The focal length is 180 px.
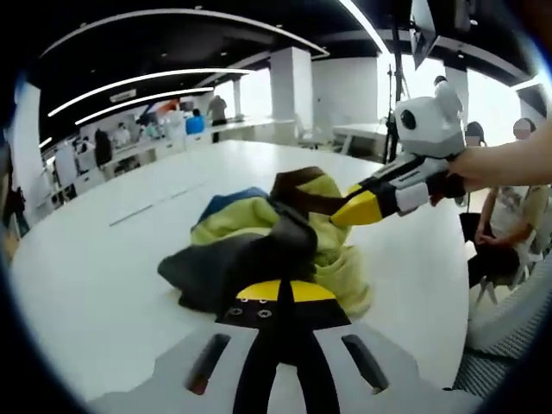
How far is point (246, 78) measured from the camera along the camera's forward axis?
16.066ft

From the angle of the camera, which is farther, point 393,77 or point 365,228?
point 393,77

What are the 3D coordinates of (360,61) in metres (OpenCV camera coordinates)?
(1.920, -3.552, 3.263)

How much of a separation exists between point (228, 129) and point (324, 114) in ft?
10.126

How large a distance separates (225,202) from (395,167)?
0.195 metres

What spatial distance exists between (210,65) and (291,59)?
2487 mm

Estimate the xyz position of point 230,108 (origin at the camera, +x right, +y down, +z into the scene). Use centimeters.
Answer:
(-180.4, -324.8, 547.7)

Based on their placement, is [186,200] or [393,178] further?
[186,200]

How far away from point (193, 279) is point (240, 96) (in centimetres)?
641.7

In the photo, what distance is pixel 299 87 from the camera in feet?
12.062

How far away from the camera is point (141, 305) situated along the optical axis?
130 millimetres

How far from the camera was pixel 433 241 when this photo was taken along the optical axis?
20.7cm

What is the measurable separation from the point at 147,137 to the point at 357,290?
229.28 inches

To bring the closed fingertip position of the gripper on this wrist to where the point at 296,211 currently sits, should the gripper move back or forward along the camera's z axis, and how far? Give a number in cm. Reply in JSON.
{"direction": "forward", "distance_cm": 3.9}

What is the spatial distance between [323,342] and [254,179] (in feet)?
1.362

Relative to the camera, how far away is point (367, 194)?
0.526ft

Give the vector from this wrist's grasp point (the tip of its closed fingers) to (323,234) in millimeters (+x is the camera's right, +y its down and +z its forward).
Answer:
(38, -24, 31)

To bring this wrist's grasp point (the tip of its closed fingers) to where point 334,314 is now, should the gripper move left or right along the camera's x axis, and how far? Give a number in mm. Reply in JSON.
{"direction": "right", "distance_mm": 25}

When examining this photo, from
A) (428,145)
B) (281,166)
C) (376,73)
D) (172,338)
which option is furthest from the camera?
(376,73)

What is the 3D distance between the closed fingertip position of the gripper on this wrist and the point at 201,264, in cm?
7.1

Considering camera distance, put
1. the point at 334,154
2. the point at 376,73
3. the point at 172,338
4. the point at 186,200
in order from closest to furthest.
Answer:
the point at 172,338 → the point at 186,200 → the point at 334,154 → the point at 376,73

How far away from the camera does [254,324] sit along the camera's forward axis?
6.4cm

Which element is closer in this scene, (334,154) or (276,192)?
(276,192)

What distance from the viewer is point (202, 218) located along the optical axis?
0.662ft

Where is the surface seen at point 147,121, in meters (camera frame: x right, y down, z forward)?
(-4.056, -2.457, 3.943)

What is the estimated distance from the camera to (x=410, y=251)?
196 millimetres

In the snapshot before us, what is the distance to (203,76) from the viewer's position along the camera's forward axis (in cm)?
467.2
